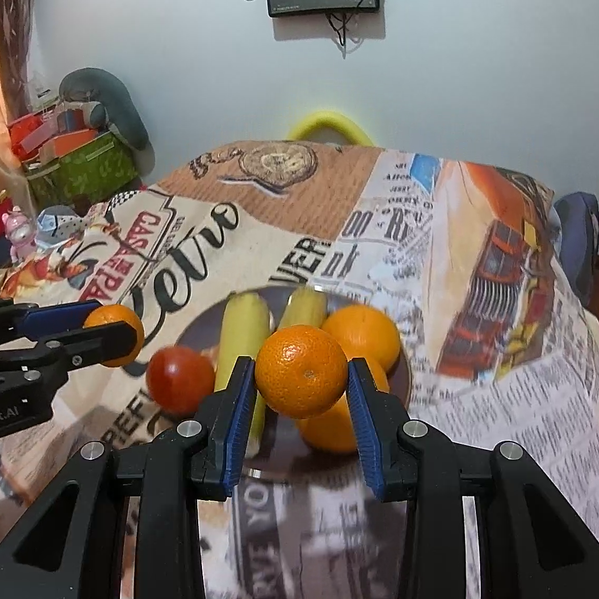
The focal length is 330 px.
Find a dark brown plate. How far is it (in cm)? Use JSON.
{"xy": [285, 456], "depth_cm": 19.5}
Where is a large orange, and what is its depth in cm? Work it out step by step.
Pixel: (364, 328)
Edge pixels: (339, 309), (397, 358)
Span in pixels = sqrt((397 - 339)^2 + (358 - 309)^2) = 76 px
Real span: about 5.9 cm
Distance from the camera = focal length * real span / span in pixels = 330 * 5.9 / 76 = 25.6 cm
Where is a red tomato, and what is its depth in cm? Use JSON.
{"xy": [180, 376], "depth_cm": 19.2}
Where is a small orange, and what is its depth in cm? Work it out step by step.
Pixel: (300, 364)
Edge pixels: (293, 326), (309, 417)
Span in pixels = sqrt((309 - 293)^2 + (417 - 326)^2) = 92 px
Real span: about 3.2 cm
Distance from the camera = focal length * real span / span in pixels = 330 * 3.2 / 92 = 11.5 cm
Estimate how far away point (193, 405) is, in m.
0.19
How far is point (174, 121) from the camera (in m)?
1.28
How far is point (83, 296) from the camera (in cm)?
32.4
